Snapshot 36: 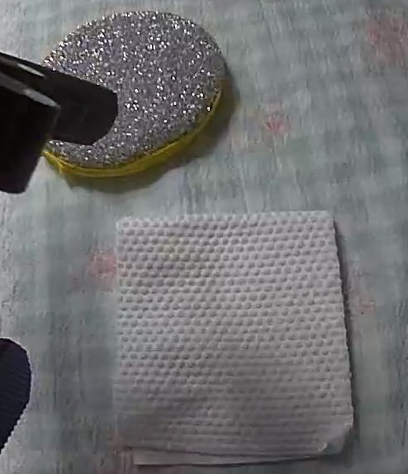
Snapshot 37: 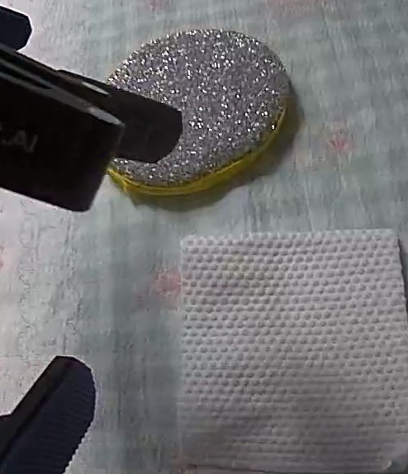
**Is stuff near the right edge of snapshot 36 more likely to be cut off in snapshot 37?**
yes

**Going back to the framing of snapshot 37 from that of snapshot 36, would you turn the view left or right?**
left

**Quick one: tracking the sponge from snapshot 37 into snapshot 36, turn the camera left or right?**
left

